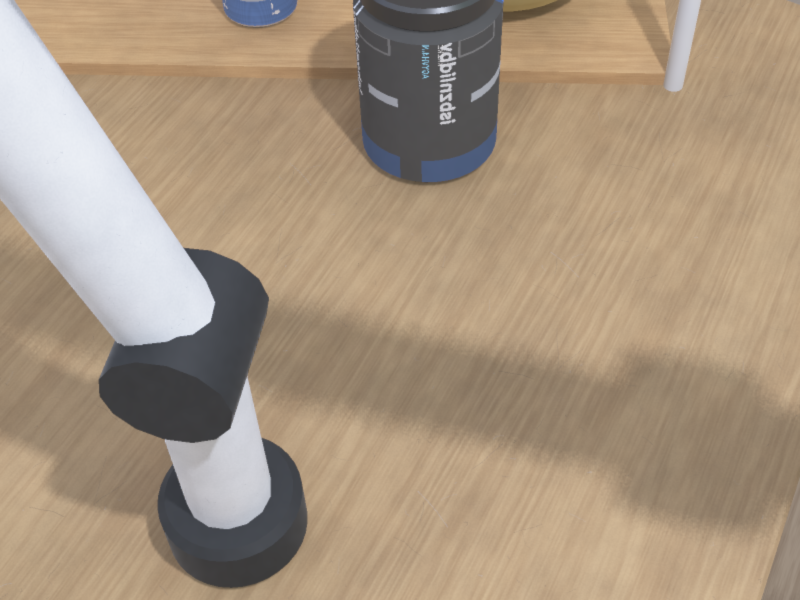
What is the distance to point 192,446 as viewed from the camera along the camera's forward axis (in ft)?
1.509

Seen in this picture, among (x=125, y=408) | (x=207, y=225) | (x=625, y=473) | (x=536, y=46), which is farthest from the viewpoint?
(x=536, y=46)

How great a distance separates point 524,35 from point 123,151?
286mm

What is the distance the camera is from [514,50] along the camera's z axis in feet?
2.526

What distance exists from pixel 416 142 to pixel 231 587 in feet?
0.937

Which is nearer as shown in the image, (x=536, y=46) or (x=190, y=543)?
(x=190, y=543)

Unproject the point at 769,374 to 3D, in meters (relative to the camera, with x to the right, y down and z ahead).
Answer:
(0.199, 0.040, 0.602)

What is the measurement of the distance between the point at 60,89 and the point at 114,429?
11.11 inches

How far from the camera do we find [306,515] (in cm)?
54.4

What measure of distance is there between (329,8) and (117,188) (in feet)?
1.545

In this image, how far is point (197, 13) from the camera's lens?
0.807 meters

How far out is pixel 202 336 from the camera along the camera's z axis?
41.4 centimetres

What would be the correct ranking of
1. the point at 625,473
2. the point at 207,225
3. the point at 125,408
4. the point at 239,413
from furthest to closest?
1. the point at 207,225
2. the point at 625,473
3. the point at 239,413
4. the point at 125,408

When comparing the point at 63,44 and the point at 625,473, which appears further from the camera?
the point at 63,44

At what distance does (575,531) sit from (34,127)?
1.081 ft

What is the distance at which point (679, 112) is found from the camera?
739mm

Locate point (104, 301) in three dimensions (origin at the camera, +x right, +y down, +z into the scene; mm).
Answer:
(-104, 1, 392)

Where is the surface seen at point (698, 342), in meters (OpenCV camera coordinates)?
(0.165, 0.023, 0.618)

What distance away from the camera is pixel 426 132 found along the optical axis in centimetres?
66.4

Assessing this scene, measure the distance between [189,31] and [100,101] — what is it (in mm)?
84

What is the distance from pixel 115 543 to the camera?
549mm

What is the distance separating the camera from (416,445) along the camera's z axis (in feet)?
1.903
